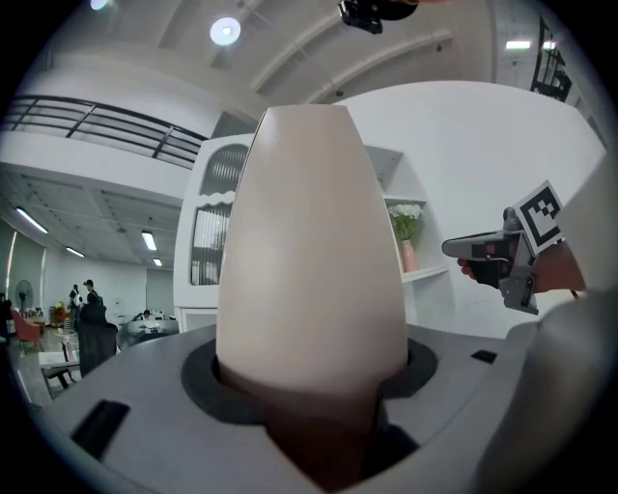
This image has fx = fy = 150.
(1) From the camera, how far is the spot at pixel (233, 160)? Roughly is fine. Don't use digits.
Solution: Four hundred sixty-six millimetres.
(2) From the camera, how far is the spot at pixel (287, 123)? Roughly is fine. Don't use digits.
Solution: Ninety millimetres.
(3) From the camera, how far is the spot at pixel (406, 238)? Roughly is fine. Don't use digits.
Solution: Five hundred fifty-two millimetres.
(4) From the camera, how far is the spot at pixel (244, 157)? Roughly is fine. Don't use digits.
Solution: Four hundred seventy-four millimetres.
(5) From the camera, how far is the spot at pixel (305, 148)? Roughly is fine. Don't use digits.
Solution: Eighty-three millimetres.
(6) From the camera, how far is the spot at pixel (310, 190)? Roughly is fine. Don't use digits.
Solution: Seventy-three millimetres.
(7) For the log: distance between the spot at pixel (244, 157) and the spot at pixel (287, 123)? Roughly is fine. Don't use digits.
Solution: Five hundred six millimetres.
